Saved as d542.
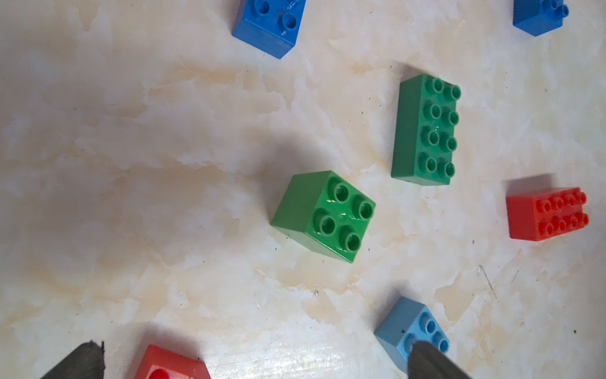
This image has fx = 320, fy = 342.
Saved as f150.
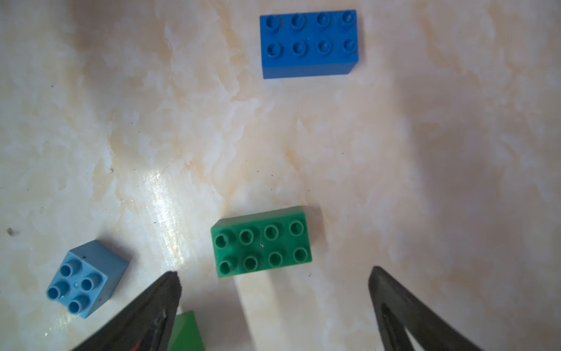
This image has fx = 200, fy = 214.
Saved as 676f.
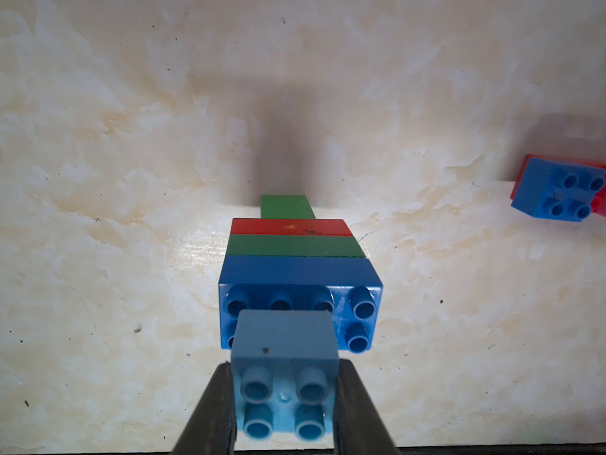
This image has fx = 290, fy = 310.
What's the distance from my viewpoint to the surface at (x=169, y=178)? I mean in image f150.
Looking through the camera, the surface at (x=169, y=178) is about 0.149 metres away.
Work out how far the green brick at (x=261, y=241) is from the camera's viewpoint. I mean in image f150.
The depth of the green brick at (x=261, y=241) is 0.130 metres.
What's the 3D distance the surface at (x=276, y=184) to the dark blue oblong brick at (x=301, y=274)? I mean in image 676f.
Measured in 3D, the distance from the surface at (x=276, y=184) to the dark blue oblong brick at (x=301, y=274) is 0.092 metres.
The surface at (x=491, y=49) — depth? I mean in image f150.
The surface at (x=491, y=49) is at a depth of 0.146 metres.
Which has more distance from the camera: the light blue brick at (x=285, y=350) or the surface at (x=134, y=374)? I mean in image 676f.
Comparing how far the surface at (x=134, y=374) and the light blue brick at (x=285, y=350) are from the camera, the farther is the surface at (x=134, y=374).
